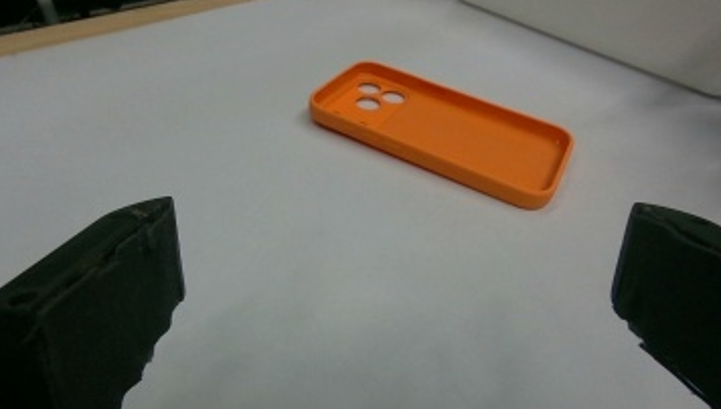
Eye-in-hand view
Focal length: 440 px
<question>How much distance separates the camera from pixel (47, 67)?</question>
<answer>Looks like 31.3 cm.</answer>
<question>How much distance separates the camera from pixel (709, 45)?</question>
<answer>Looks like 31.1 cm.</answer>
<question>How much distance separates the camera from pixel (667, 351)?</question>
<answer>Looks like 7.4 cm.</answer>
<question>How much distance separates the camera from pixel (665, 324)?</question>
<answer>Looks like 7.4 cm.</answer>
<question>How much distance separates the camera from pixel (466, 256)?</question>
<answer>Looks like 20.5 cm.</answer>
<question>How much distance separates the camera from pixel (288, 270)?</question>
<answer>Looks like 19.4 cm.</answer>
